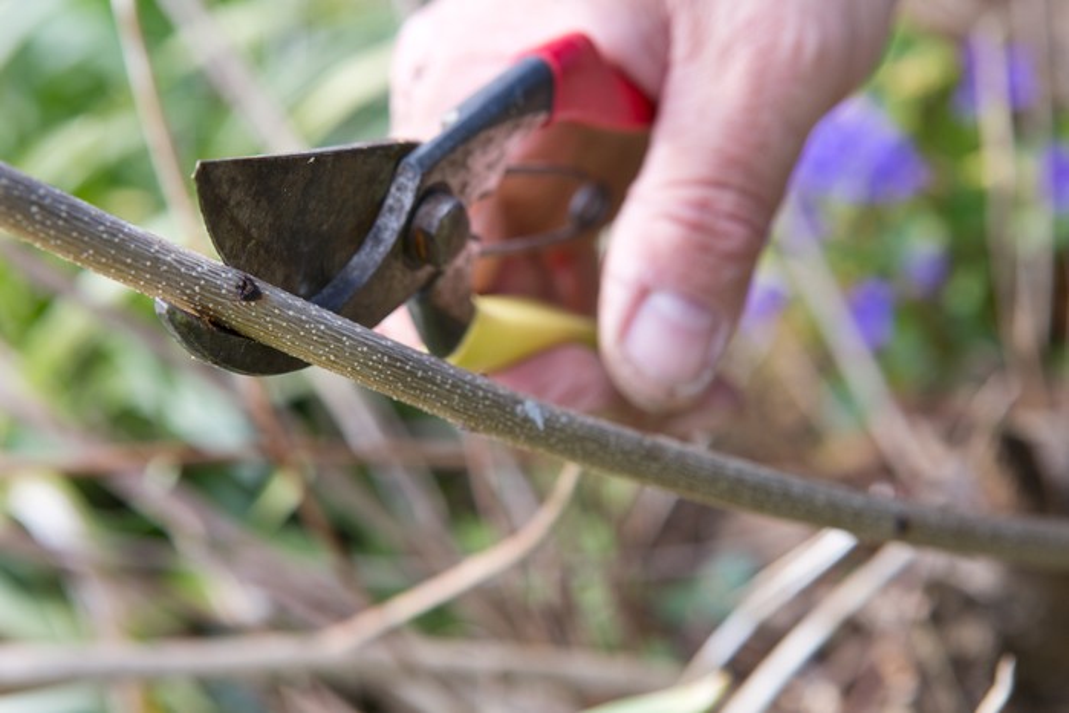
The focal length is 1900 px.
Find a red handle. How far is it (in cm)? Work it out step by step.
Pixel: (592, 87)
Opposite edges: (536, 48), (644, 129)
Apparent span = sqrt((644 - 536)^2 + (129 - 48)^2) = 135 px
Physical span ≈ 3.2 cm
Distance from the camera = focal length * physical span / apparent span = 1900 * 3.2 / 135 = 45.0 cm
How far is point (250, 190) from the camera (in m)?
0.345
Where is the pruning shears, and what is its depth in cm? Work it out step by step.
Pixel: (410, 218)
Opposite edges: (167, 323), (653, 107)
Apparent span = sqrt((653 - 167)^2 + (323 - 107)^2) = 532 px
Physical span ≈ 11.2 cm
Distance from the camera = focal length * physical span / apparent span = 1900 * 11.2 / 532 = 40.0 cm
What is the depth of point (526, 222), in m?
0.527
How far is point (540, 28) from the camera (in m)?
0.464
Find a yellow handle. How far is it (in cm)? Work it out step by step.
Pixel: (517, 332)
Opposite edges: (448, 357), (592, 320)
Apparent span = sqrt((592 - 448)^2 + (357 - 320)^2) = 149 px
Physical span ≈ 3.6 cm
Distance from the camera = focal length * physical span / apparent span = 1900 * 3.6 / 149 = 45.9 cm
